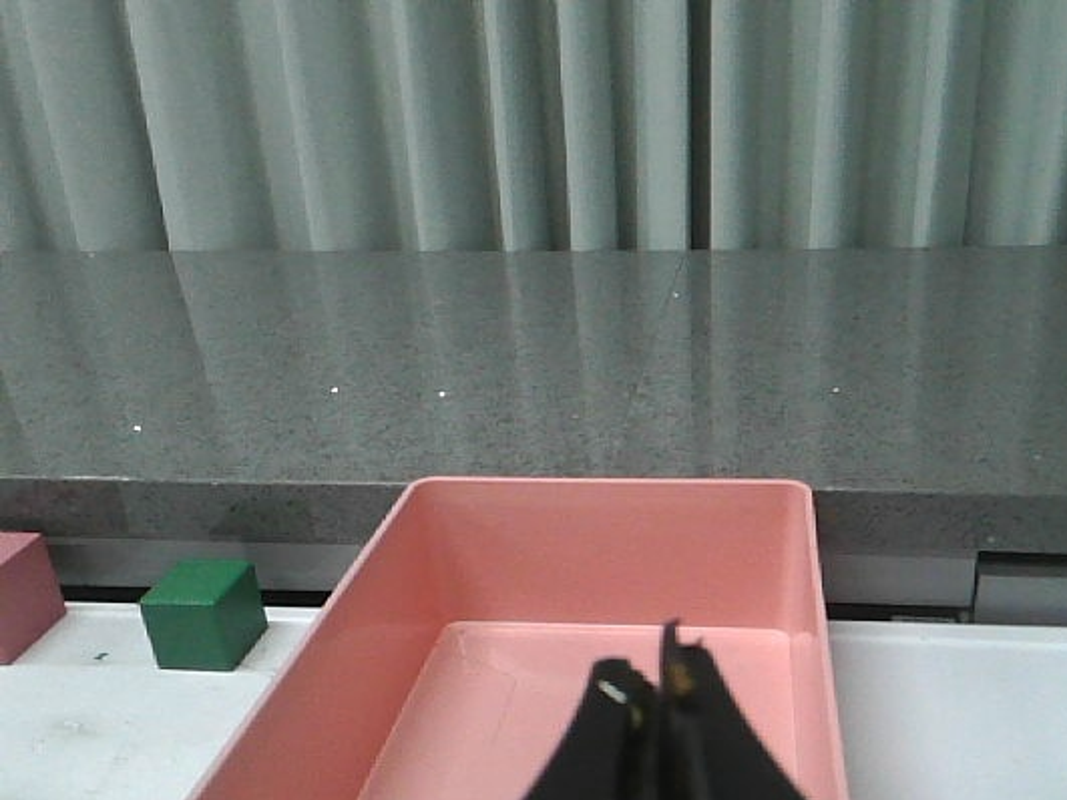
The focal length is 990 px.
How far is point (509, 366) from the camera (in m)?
0.81
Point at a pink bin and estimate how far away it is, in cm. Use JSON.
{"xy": [422, 704], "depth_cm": 56.0}
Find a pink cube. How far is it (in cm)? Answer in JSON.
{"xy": [33, 604], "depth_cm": 63.8}
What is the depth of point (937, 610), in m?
0.63
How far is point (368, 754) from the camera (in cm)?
50.8
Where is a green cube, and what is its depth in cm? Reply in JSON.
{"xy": [203, 614], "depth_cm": 58.4}
